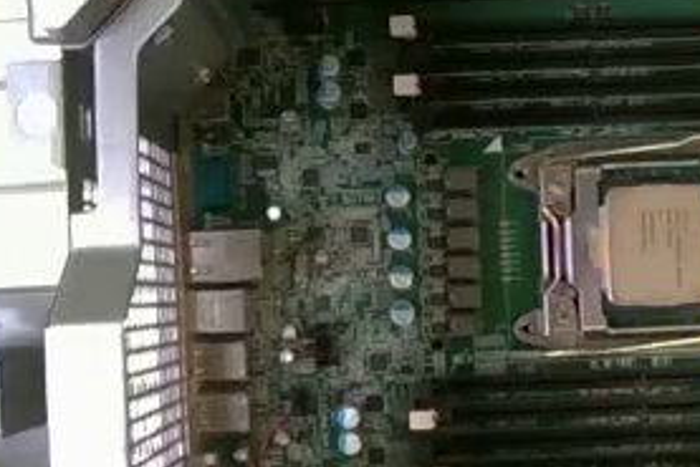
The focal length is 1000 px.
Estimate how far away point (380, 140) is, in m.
0.357
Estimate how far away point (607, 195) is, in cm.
35.1
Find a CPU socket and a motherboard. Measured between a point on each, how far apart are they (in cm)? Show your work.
CPU socket: pixel (653, 225), depth ≈ 35.1 cm
Motherboard: pixel (630, 309), depth ≈ 35.4 cm
Gap across the image ≈ 3.0 cm
Depth gap = 35.4 − 35.1 = 0.3 cm
Straight-line distance = √(gap across the image² + depth gap²) = √(3.0² + 0.3²) = 3.0 cm
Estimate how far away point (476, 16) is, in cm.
35.5
